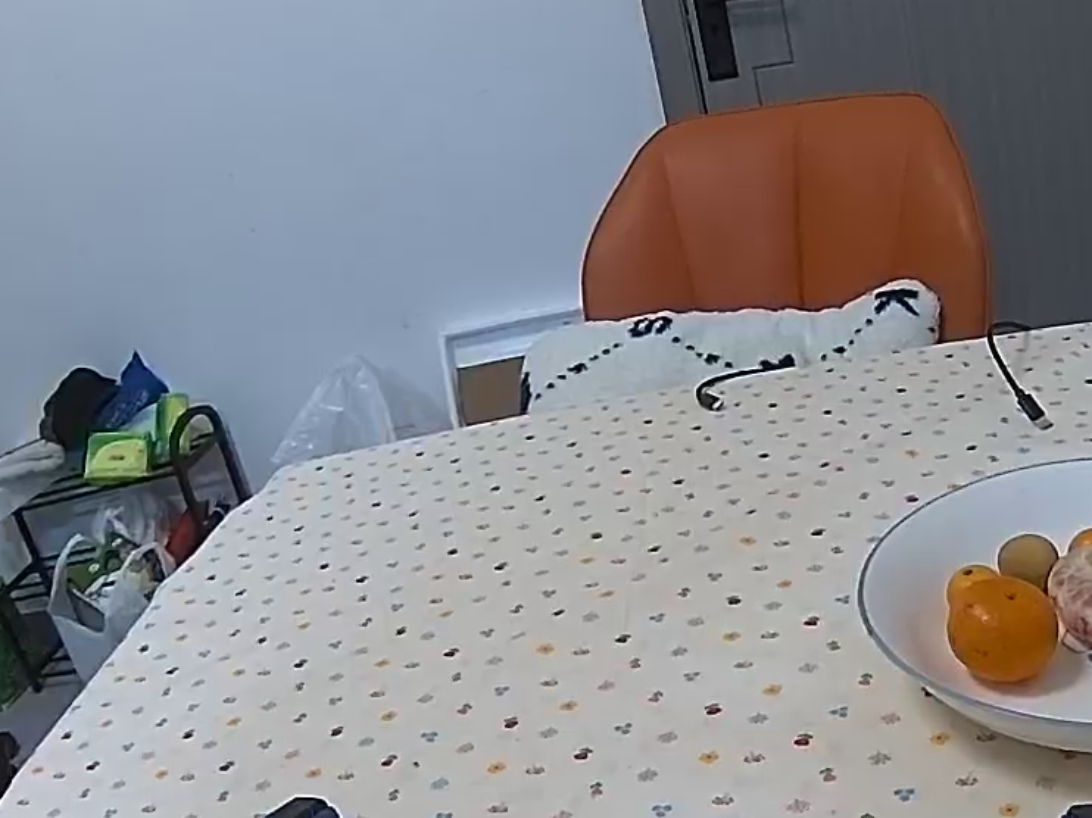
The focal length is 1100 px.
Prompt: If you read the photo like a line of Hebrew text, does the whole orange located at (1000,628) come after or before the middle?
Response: Before

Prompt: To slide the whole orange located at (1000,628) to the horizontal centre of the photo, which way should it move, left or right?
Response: Left

